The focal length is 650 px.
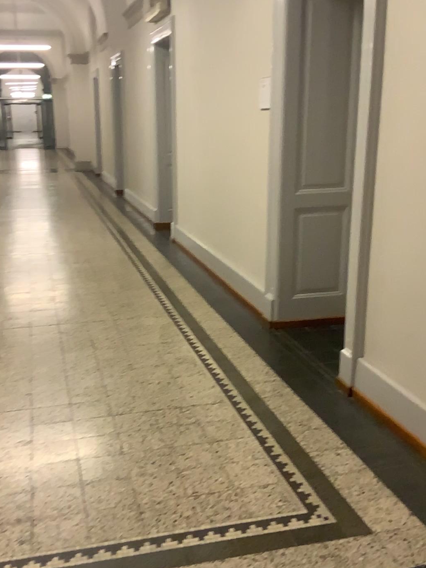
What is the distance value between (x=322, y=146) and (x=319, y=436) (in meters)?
2.17

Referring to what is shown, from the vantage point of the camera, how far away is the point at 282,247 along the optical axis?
4.52 metres

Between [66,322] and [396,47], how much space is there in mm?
2858

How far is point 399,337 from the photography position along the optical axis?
10.5 feet

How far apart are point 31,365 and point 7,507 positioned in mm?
1487

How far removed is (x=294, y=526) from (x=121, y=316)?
8.69 feet

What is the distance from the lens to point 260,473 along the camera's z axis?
279 cm

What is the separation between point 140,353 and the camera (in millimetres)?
4148

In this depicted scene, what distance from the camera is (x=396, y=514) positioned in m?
2.50

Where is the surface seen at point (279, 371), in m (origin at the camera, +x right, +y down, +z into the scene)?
(0.39, 0.52, 3.88)

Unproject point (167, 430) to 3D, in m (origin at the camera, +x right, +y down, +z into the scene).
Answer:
(-0.22, 0.71, 3.17)

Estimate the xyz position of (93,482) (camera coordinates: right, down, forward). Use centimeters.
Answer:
(-49, 82, 270)

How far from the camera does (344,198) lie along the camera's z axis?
15.3 ft

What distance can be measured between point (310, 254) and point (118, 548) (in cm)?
280

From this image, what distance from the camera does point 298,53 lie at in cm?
424

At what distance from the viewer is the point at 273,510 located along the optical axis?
2.52 m

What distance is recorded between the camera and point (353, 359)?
3579 millimetres
